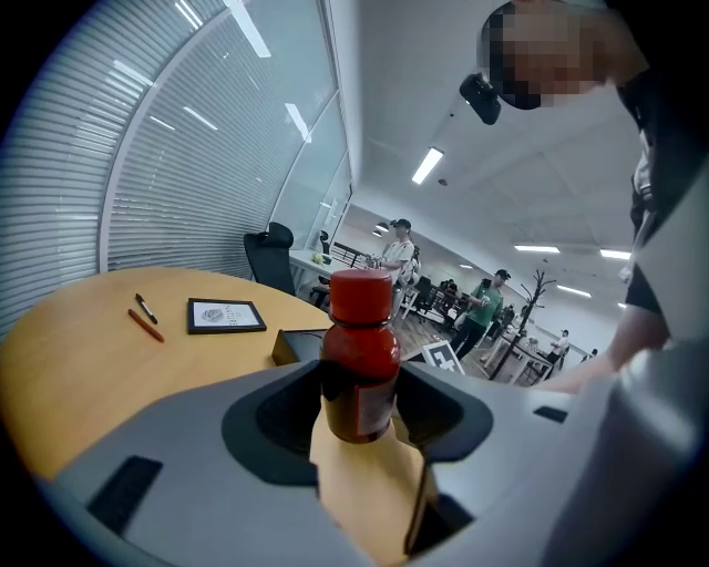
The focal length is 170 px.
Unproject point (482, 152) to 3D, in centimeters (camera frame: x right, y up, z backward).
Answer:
(214.6, 225.1, -204.8)

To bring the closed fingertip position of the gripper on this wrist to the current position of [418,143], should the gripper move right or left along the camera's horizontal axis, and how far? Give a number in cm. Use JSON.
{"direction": "right", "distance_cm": 109.5}

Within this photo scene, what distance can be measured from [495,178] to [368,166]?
2806 millimetres

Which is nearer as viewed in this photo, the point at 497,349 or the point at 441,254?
the point at 497,349

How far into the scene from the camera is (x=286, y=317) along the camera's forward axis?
0.552 metres

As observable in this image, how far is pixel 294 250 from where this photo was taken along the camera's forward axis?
77.51 inches

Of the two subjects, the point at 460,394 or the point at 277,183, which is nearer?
the point at 460,394

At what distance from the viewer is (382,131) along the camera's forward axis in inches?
97.83

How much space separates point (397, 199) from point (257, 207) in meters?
3.796

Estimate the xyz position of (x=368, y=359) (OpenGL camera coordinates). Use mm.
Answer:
(5, -42, -86)

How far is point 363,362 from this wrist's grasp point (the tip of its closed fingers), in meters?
0.027

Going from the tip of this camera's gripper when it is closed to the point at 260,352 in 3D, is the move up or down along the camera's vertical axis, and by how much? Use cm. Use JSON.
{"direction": "down", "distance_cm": 11.5}

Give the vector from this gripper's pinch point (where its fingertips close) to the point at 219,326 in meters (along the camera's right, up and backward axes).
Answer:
(-0.355, -0.057, -0.233)

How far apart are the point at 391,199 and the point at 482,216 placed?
7.930ft

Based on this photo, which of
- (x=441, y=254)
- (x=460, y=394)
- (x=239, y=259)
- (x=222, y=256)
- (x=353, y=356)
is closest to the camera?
(x=460, y=394)

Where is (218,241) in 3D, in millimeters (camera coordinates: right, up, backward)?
(-819, 237, -803)

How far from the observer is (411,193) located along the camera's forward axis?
3851 millimetres

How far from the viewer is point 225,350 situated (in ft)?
0.977

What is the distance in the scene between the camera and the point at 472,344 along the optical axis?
6.619ft

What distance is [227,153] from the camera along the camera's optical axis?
57.1 centimetres

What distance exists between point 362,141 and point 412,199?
77.96 inches

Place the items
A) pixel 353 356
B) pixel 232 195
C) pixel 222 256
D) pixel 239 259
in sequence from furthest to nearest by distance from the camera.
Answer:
1. pixel 239 259
2. pixel 222 256
3. pixel 232 195
4. pixel 353 356

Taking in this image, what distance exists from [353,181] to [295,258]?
279.5cm

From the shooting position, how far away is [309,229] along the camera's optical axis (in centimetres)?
225.1

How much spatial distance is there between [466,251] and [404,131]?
339.0 cm

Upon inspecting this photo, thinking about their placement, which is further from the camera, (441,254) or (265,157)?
(441,254)

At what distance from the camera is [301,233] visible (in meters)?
2.025
